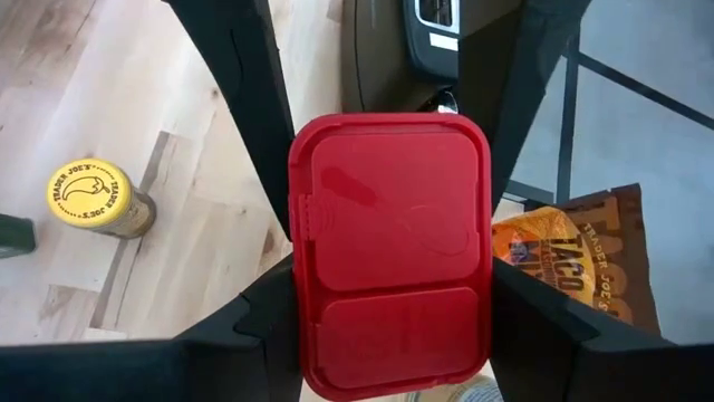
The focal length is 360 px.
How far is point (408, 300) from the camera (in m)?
0.082
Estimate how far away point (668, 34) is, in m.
1.987
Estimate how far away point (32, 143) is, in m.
0.334
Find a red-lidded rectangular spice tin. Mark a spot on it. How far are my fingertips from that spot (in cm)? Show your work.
Where the fingertips would meet: pixel (393, 265), depth ≈ 10.9 cm
Red-lidded rectangular spice tin: pixel (391, 252), depth ≈ 8.1 cm
Forward = object depth − fingertip depth = 8.1 − 10.9 = -2.8 cm
Right of the fingertips ≈ -0.3 cm
Down from the fingertips ≈ -0.7 cm
Distance = √(forward² + right² + down²) = √((-2.8)² + (-0.3)² + (-0.7)²) = 2.9 cm
